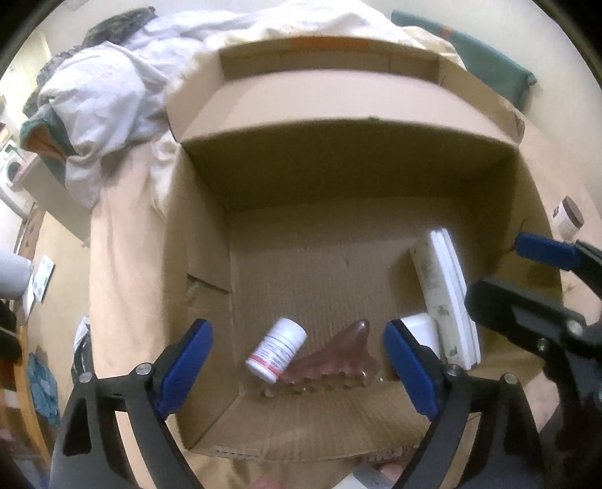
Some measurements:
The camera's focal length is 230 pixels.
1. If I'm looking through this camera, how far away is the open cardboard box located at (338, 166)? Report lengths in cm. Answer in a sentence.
The open cardboard box located at (338, 166) is at a depth of 16.4 cm.
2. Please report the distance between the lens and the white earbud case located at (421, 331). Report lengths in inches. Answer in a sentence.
In this image, the depth of the white earbud case located at (421, 331) is roughly 6.6 in.
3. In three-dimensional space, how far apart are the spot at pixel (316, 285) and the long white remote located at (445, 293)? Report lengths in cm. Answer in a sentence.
The Euclidean distance from the spot at pixel (316, 285) to the long white remote located at (445, 293) measures 11.0 cm.
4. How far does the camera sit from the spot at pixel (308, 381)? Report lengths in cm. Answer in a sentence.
The spot at pixel (308, 381) has a depth from the camera of 17.1 cm.
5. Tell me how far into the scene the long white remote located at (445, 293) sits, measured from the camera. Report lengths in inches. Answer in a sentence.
In camera coordinates, the long white remote located at (445, 293) has a depth of 6.1 in.
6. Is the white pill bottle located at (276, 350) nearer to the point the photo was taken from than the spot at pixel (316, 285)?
Yes
